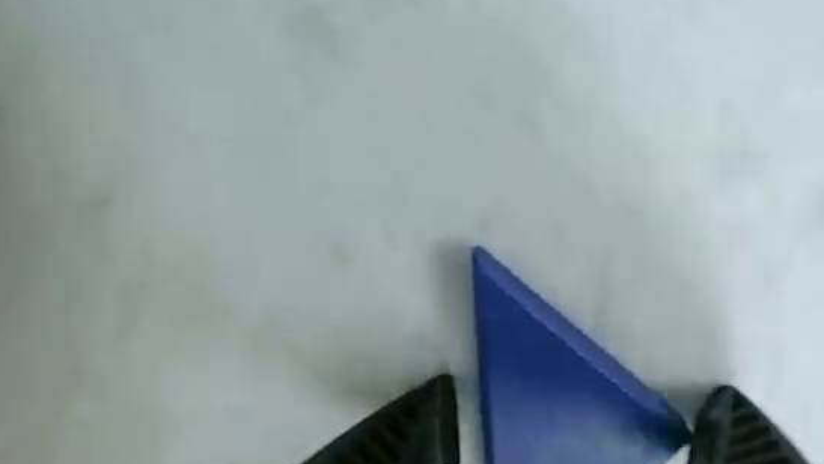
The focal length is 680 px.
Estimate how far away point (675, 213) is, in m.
0.104
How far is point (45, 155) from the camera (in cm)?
10.1
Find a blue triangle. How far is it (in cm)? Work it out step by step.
Pixel: (580, 431)
Endpoints: (483, 423), (672, 409)
Apparent size = √((672 - 483)² + (423 - 409)²) = 190 px
Real size ≈ 3.2 cm
Depth = focal length × real size / apparent size = 680 × 3.2 / 190 = 11.5 cm
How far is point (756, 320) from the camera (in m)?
0.111
